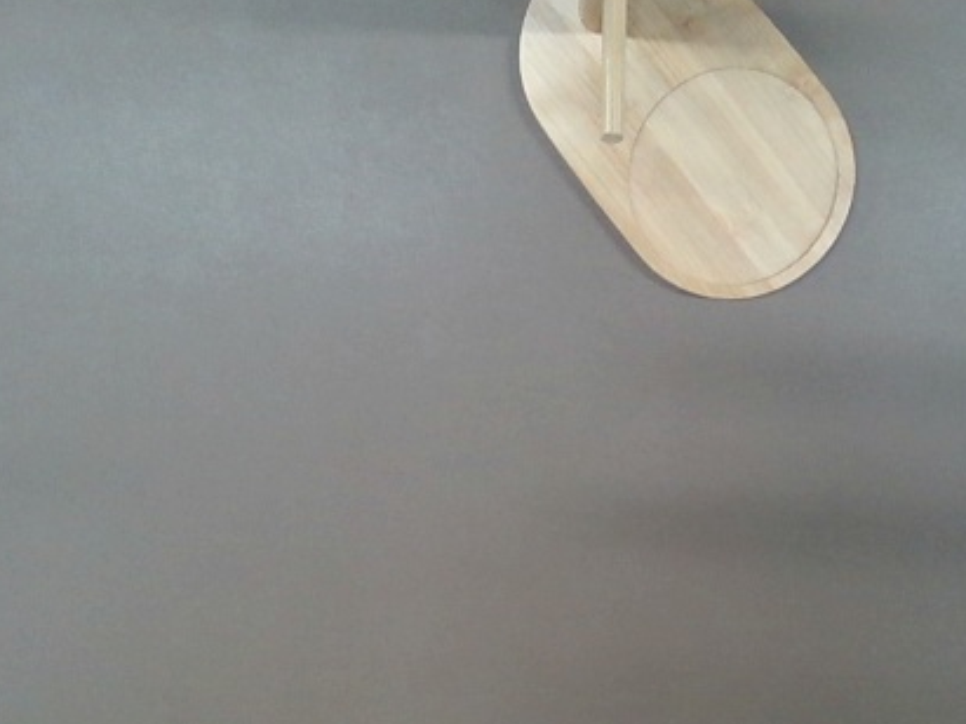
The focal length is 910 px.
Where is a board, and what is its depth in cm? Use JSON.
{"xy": [729, 179], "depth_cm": 51.7}
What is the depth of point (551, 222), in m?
0.532
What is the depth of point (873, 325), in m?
0.545
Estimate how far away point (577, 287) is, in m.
0.540
